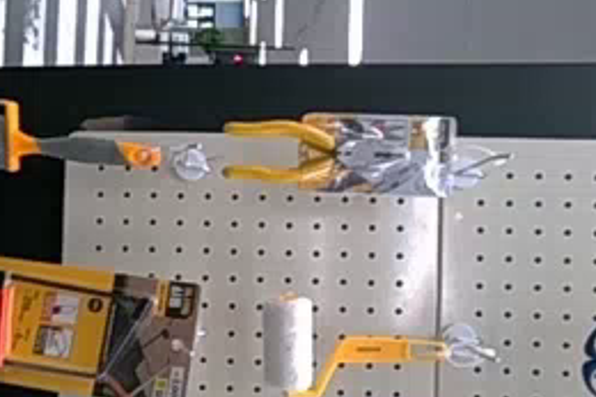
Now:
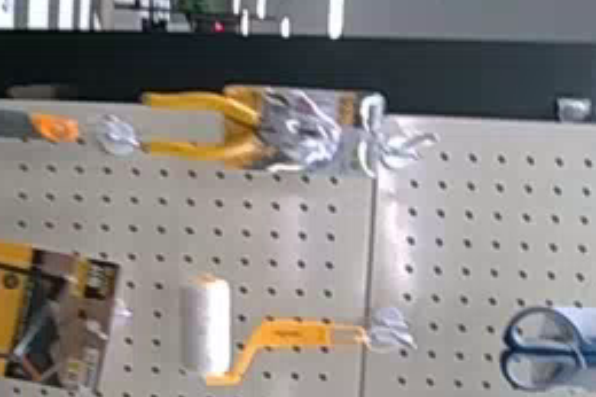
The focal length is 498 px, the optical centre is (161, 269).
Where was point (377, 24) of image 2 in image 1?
[394, 51]
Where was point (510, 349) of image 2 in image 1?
[592, 361]
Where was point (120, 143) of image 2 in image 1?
[193, 169]
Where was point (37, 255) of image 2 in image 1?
[120, 279]
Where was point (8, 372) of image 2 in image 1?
[96, 392]
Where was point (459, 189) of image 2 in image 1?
[527, 207]
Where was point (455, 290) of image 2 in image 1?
[527, 306]
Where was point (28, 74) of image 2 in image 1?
[99, 107]
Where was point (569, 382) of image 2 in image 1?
out of view
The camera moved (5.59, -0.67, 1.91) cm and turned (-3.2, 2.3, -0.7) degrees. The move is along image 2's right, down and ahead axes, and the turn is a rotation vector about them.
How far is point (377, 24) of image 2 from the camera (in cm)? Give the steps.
Match in image 1: (394, 51)
Lens distortion: small
Without the rotation = (394, 51) rotated by (3.2, -2.3, 0.7) degrees = (379, 24)
Shift in x = 379 − 377 = 2 px, too small to triangulate
Estimated depth ≈ 338.4 cm
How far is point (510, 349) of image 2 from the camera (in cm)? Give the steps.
Match in image 1: (592, 361)
Lens distortion: too large to triangulate
Estimated depth ≈ 42.2 cm
